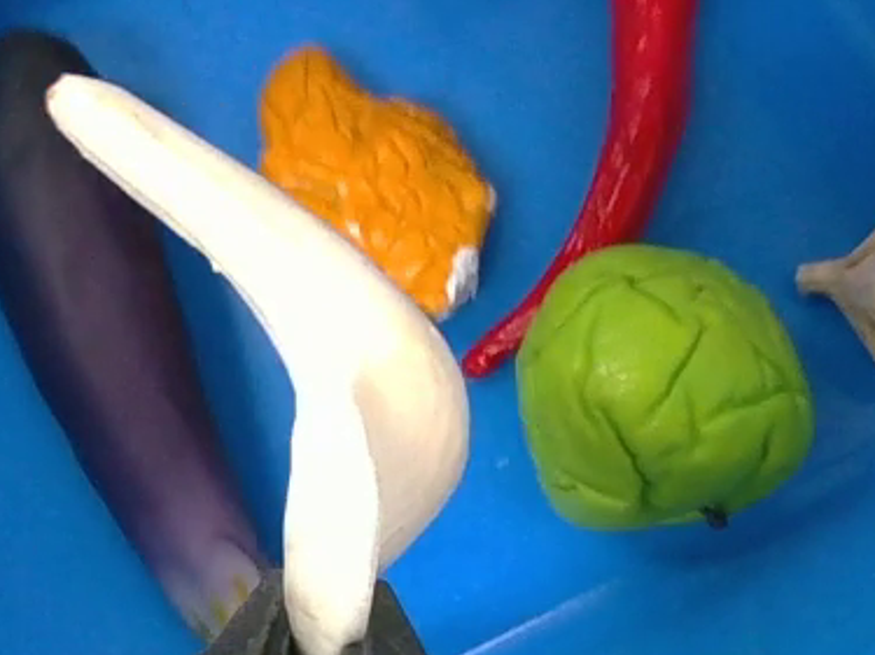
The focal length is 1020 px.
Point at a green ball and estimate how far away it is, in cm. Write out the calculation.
Pixel: (661, 392)
Endpoints: (518, 394), (804, 375)
Span in the image = sqrt((804 - 518)**2 + (394 - 375)**2) = 287 px
Actual span ~ 6.4 cm
Distance = focal length * actual span / span in the image = 1020 * 6.4 / 287 = 22.7 cm
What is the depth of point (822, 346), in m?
0.27
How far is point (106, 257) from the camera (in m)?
0.27
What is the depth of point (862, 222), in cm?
27.5
